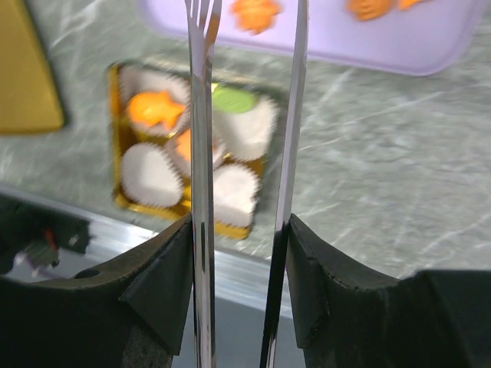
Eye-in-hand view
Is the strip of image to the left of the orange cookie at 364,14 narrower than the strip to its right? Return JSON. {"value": "no"}
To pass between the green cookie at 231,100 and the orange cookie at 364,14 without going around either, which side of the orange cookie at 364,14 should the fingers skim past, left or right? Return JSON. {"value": "left"}
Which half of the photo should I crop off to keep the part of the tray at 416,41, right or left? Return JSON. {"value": "left"}
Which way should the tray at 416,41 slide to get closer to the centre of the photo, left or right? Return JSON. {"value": "left"}
